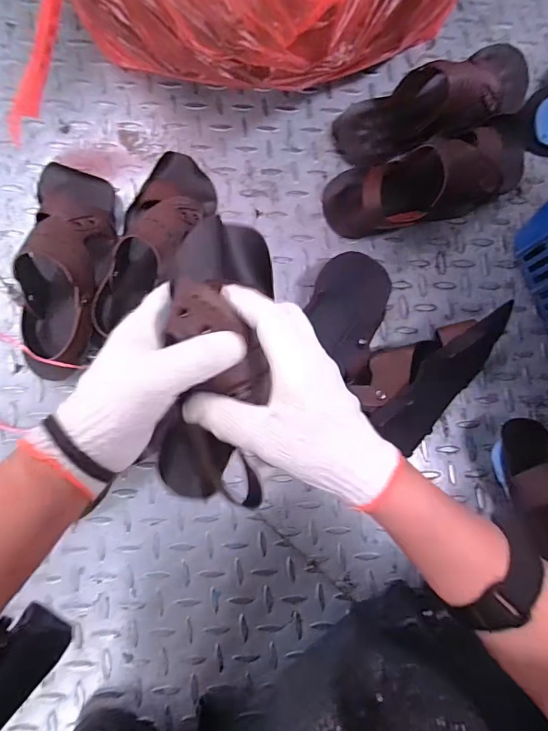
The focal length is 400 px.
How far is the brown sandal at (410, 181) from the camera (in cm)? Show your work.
Edge pixels: (324, 218), (523, 151)
Physical size ~ 26.8 cm
Size in the image = sqrt((523 - 324)**2 + (218 - 151)**2) = 210 px
Distance from the camera = focal length * physical size / size in the image = 400 * 26.8 / 210 = 51.0 cm
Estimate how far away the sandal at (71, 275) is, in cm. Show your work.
Edge pixels: (85, 172), (37, 355)
Physical size ~ 22.6 cm
Size in the image = sqrt((85 - 37)**2 + (355 - 172)**2) = 189 px
Distance from the camera = focal length * physical size / size in the image = 400 * 22.6 / 189 = 47.8 cm
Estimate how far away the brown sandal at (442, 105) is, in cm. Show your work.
Edge pixels: (333, 140), (528, 66)
Physical size ~ 27.2 cm
Size in the image = sqrt((528 - 333)**2 + (140 - 66)**2) = 209 px
Distance from the camera = focal length * physical size / size in the image = 400 * 27.2 / 209 = 52.1 cm
